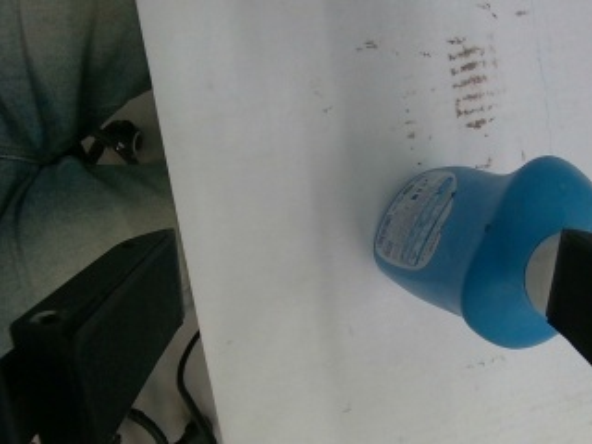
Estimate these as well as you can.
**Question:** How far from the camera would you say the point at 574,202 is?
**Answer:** Roughly 14.7 centimeters.

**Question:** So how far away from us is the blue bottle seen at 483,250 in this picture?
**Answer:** I'd say 15.5 centimeters.

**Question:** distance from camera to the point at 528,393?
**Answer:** The camera is 32.6 centimeters from the point at 528,393.

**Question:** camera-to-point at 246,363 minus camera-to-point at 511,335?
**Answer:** Around 15.9 centimeters deeper.

